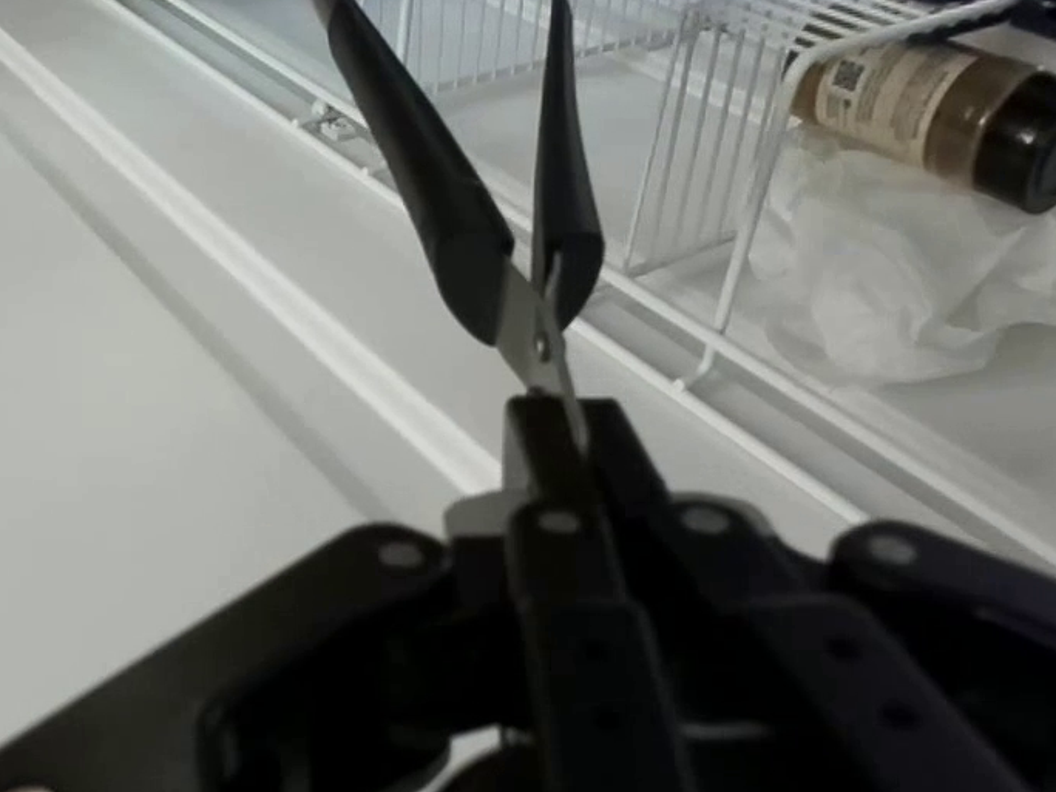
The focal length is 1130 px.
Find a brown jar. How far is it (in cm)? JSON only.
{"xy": [967, 115], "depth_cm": 38.2}
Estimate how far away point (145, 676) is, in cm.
10.1
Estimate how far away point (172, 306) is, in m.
0.446
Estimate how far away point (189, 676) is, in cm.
10.0
